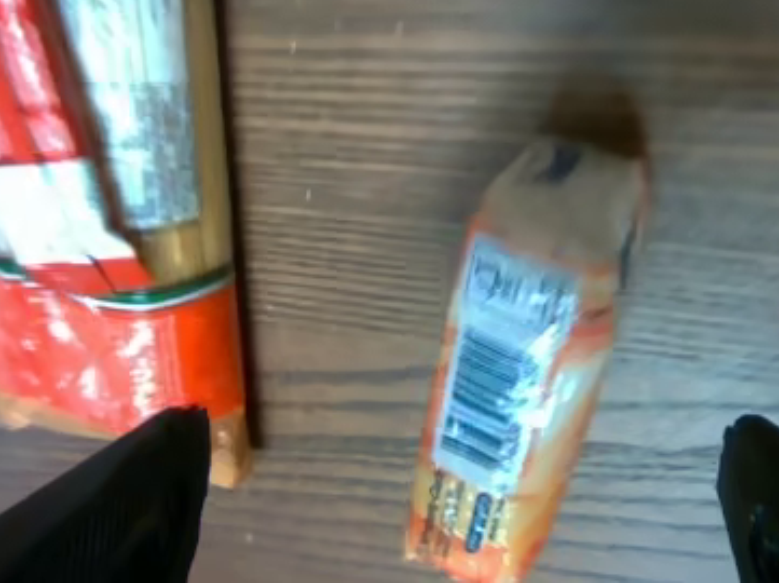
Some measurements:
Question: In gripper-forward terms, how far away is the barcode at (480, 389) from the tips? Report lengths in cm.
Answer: Close to 2.0 cm.

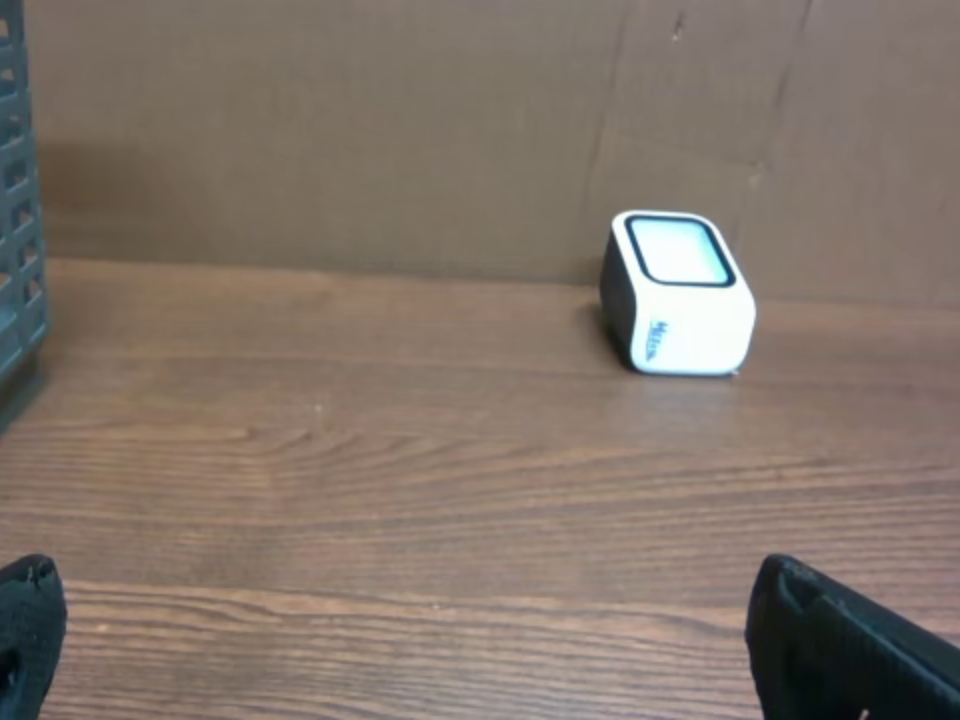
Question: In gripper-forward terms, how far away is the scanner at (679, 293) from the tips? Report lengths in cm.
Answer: Close to 36.2 cm.

